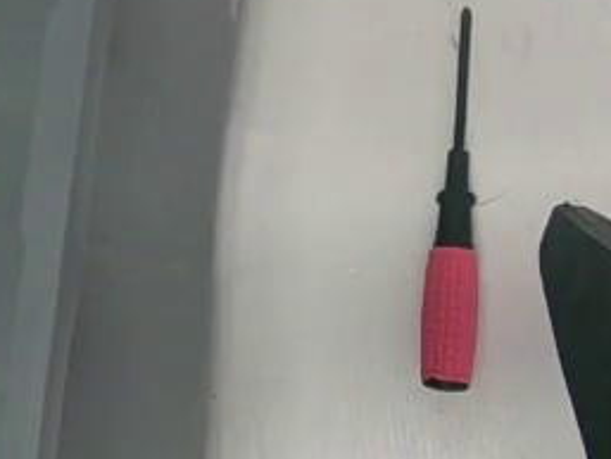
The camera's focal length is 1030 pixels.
How far from pixel 269,179 is the screwdriver at 450,281? Answer in inches. No need to be exact. Format: JSON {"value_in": 4}
is the screwdriver at 450,281 closer than 10 inches to the camera
Format: JSON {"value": false}
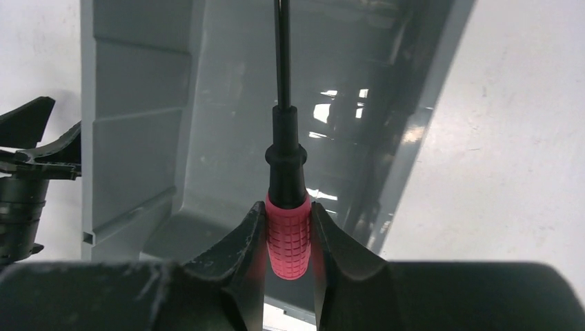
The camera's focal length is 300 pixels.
How far from pixel 579,136 is the screwdriver at 287,238? Answer in inches. No need to be exact. Format: JSON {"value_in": 15}
is the screwdriver at 287,238 closer than 3 inches to the camera
Format: JSON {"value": false}
